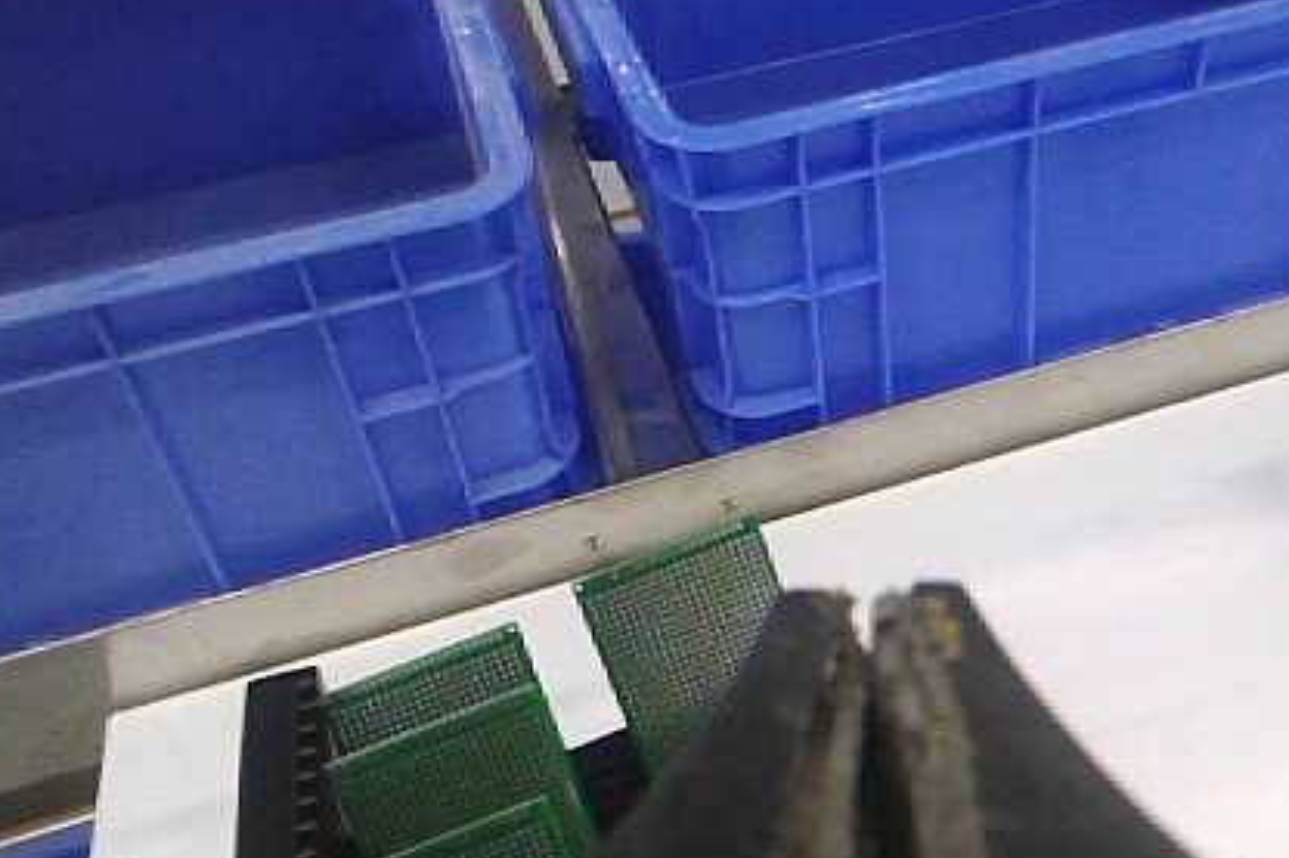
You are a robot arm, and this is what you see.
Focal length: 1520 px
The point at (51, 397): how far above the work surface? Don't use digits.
Fourteen centimetres.
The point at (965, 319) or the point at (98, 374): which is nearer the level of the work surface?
The point at (965, 319).
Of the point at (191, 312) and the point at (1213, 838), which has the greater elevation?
The point at (191, 312).
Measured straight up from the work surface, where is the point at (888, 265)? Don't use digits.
Ten centimetres.
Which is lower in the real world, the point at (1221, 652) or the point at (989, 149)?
The point at (1221, 652).
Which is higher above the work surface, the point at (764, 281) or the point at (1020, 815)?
The point at (1020, 815).
